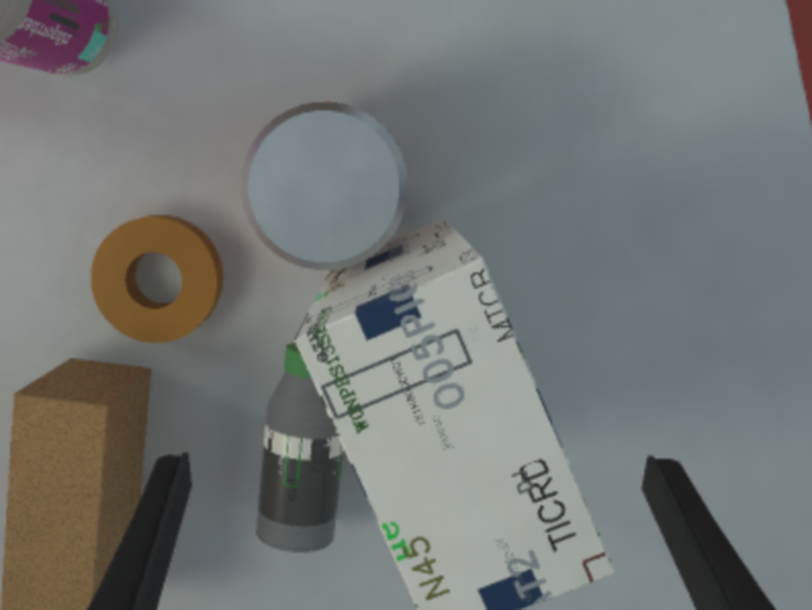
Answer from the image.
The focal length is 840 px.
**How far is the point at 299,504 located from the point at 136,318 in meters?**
0.14 m

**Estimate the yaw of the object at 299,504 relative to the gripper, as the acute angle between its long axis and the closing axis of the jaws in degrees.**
84°

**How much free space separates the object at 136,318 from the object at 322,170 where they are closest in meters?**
0.04 m

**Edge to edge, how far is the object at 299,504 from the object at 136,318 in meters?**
0.05 m

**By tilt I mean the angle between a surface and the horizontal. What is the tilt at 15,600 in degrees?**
0°

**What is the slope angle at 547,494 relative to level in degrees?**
0°

